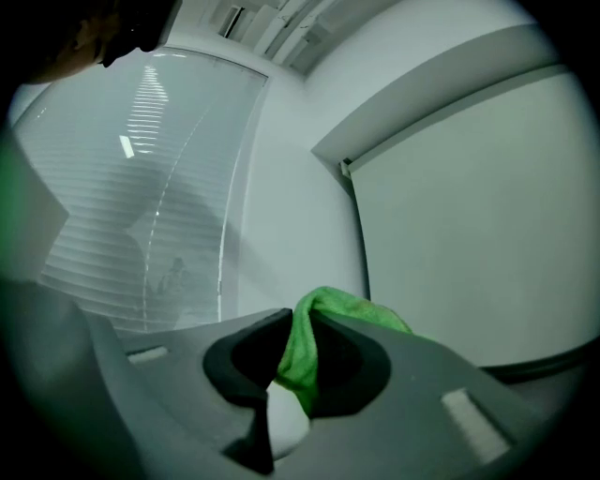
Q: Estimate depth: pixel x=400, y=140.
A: 36.9 cm
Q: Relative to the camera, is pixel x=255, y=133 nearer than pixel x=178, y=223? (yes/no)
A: no
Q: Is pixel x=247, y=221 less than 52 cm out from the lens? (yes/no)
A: yes
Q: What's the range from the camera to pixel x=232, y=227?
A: 29.8 cm
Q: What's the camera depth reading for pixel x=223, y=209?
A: 31.1 cm
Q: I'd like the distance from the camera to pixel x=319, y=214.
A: 46.8 cm
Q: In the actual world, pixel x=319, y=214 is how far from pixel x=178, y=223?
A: 39.5 cm
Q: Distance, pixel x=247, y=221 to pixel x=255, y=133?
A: 32.2 cm
